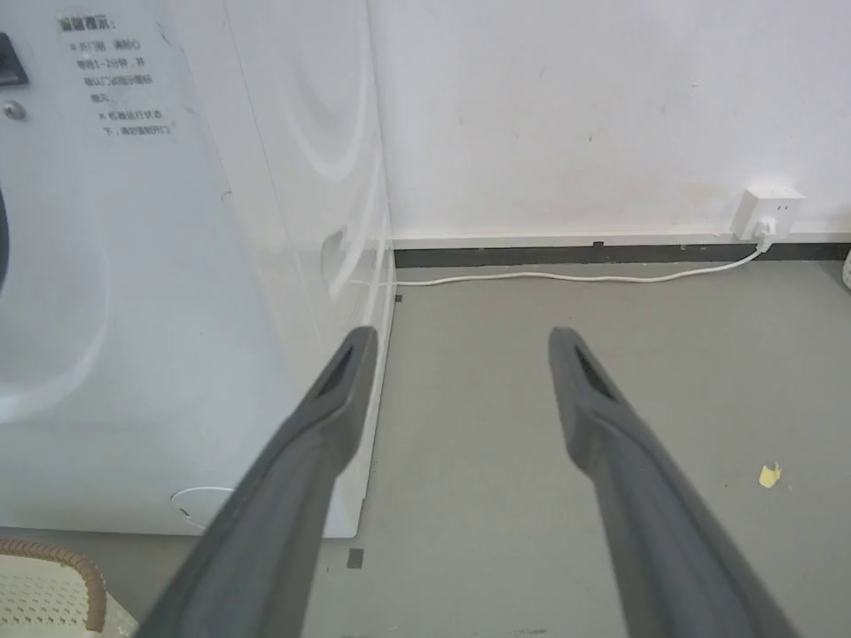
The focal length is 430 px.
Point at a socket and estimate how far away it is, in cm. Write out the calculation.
Location: (767, 202)
Opposite edges: (735, 214), (796, 214)
Apparent size = 796 - 735 = 61 px
Physical size ~ 10.7 cm
Distance = focal length * physical size / apparent size = 430 * 10.7 / 61 = 75.4 cm
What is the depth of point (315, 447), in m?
0.076
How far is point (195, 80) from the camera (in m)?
0.176
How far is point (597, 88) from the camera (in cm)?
66.5
